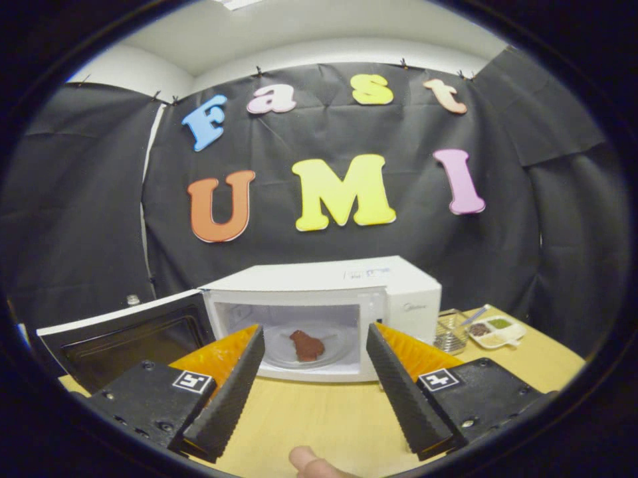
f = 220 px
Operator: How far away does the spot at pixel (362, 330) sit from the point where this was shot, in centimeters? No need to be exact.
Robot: Looks like 33 centimeters.
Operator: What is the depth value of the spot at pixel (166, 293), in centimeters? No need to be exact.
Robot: It's about 72 centimeters away.
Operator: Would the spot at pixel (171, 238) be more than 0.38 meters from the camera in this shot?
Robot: Yes
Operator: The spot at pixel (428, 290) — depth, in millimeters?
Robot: Approximately 285 millimeters.
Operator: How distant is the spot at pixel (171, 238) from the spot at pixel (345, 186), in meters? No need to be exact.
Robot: Close to 0.72 meters.
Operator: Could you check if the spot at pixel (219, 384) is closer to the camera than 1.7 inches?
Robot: No
